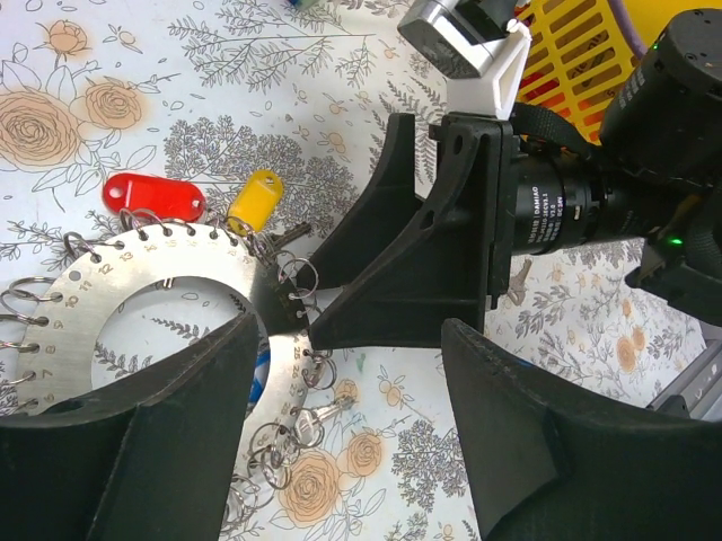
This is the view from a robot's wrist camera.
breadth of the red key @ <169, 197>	0.7 in
